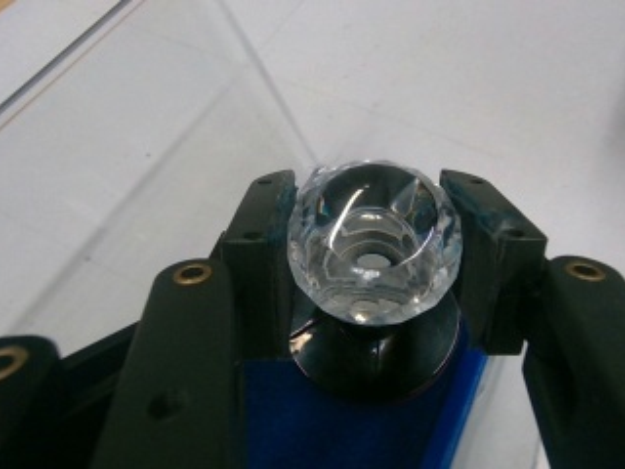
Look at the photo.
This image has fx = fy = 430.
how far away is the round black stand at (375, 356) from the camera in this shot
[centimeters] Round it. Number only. 11
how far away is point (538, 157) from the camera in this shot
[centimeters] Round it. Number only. 18
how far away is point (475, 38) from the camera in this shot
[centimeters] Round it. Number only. 22
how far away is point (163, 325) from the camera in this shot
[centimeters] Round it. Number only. 7
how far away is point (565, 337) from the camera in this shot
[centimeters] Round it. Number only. 6
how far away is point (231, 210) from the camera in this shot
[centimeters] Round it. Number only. 18
